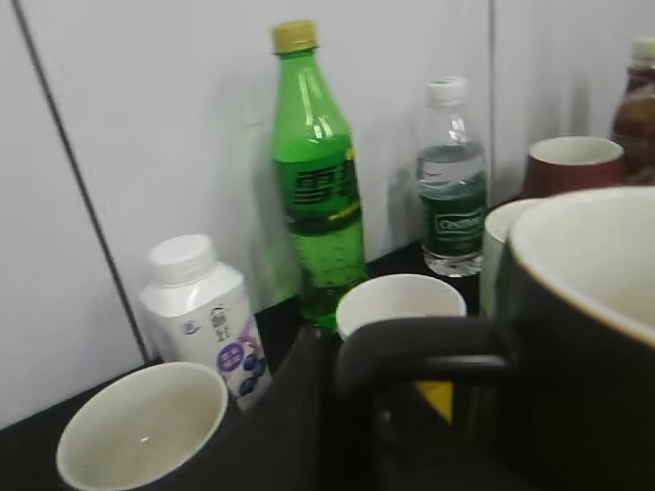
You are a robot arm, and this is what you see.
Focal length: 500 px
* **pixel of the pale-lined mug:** (143, 423)
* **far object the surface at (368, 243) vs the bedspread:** Not in frame.
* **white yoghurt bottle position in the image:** (201, 313)
